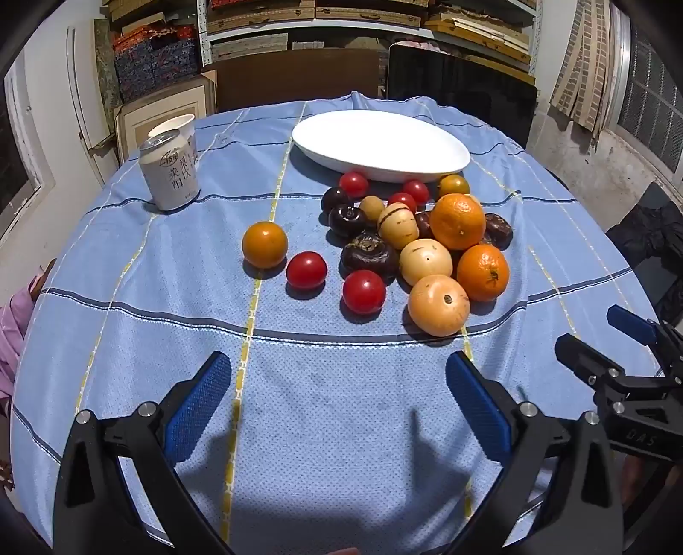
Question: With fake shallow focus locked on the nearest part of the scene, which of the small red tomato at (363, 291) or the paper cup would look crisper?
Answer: the small red tomato

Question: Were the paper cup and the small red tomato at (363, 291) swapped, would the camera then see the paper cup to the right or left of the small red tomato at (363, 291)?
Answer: right

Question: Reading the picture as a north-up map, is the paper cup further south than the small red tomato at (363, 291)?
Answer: no

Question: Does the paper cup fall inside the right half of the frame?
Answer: no

